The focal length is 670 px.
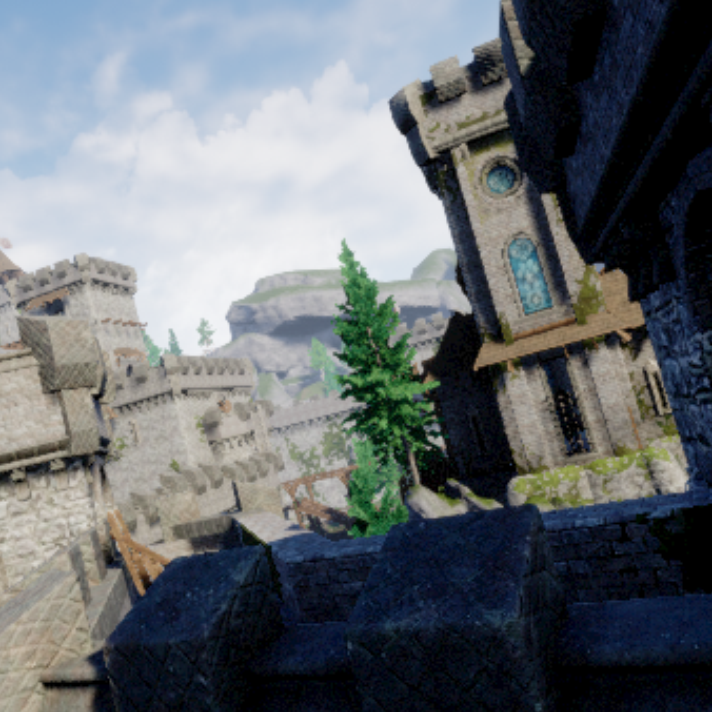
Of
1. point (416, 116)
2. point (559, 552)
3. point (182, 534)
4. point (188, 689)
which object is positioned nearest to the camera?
point (188, 689)

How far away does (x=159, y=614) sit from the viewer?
6.44m

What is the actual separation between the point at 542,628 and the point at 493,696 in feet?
2.02

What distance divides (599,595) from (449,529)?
4.01m

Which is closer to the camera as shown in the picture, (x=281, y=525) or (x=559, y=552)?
(x=559, y=552)

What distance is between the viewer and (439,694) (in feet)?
15.5

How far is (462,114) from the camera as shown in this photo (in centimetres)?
3406

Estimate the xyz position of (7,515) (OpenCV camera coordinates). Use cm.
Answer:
(-915, 418, 1675)

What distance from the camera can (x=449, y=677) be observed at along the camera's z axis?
4673mm

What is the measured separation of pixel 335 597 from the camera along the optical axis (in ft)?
34.4

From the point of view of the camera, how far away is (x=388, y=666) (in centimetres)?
489

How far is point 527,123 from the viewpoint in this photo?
31.5 ft

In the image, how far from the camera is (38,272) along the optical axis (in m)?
76.5

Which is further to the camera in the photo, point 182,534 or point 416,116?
point 416,116

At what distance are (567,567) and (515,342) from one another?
2555 cm

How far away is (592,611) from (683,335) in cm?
447

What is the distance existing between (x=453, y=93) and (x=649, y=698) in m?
33.1

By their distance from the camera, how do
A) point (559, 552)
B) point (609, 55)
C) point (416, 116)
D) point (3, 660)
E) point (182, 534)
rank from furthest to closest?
1. point (416, 116)
2. point (182, 534)
3. point (559, 552)
4. point (3, 660)
5. point (609, 55)

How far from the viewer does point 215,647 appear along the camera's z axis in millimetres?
5897

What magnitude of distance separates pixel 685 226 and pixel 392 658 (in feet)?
16.7

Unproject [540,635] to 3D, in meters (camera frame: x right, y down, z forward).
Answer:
(1.27, 1.96, 4.78)

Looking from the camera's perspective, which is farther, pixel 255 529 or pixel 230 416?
pixel 230 416

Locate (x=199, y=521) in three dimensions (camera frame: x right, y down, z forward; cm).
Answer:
(-519, 544, 2148)
